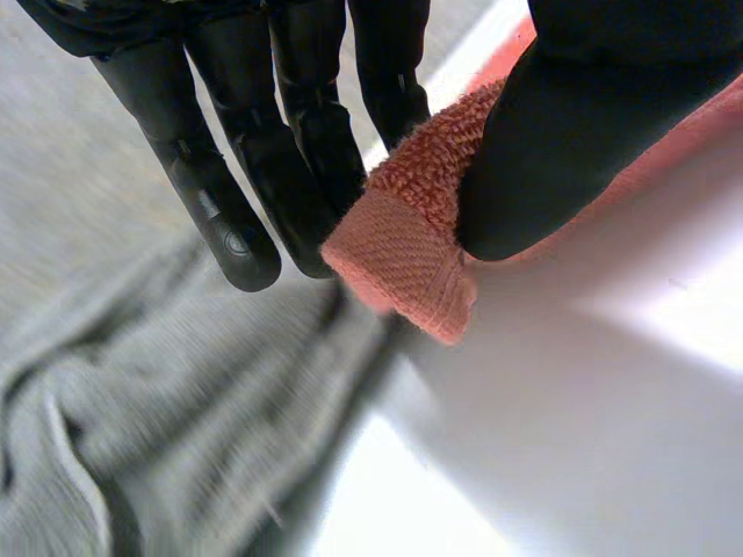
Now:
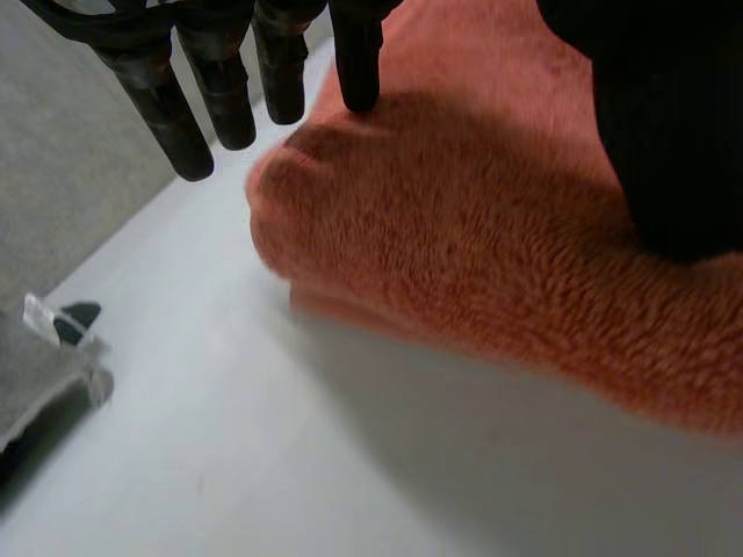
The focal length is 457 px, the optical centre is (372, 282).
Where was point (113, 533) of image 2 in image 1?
[539, 363]
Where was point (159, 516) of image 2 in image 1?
[599, 339]
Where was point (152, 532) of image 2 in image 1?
[599, 351]
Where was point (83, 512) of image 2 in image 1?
[483, 357]
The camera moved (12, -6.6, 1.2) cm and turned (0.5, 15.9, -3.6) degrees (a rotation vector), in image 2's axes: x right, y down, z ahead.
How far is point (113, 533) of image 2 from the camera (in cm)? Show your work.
Match in image 1: (539, 363)
Lens distortion: small
With the camera's turn undone = (539, 363) rotated by (-0.5, -15.9, 3.6) degrees = (400, 368)
Shift in x = 400 − 113 = 287 px
Pixels from centre = 400 − 372 = 28 px
Depth = (focal length × move right − pixels from centre × move ahead) / shift = (457 × 12 − 28 × 1.2) / 287 = (5484 − 33.6) / 287 = 5450.4 / 287 = 19.0 cm
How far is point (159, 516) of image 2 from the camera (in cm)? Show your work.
Match in image 1: (599, 339)
Lens distortion: small
With the camera's turn undone = (599, 339) rotated by (-0.5, -15.9, 3.6) degrees = (453, 347)
Shift in x = 453 − 159 = 294 px
Pixels from centre = 453 − 372 = 81 px
Depth = (focal length × move right − pixels from centre × move ahead) / shift = (457 × 12 − 81 × 1.2) / 294 = (5484 − 97.2) / 294 = 5386.8 / 294 = 18.3 cm
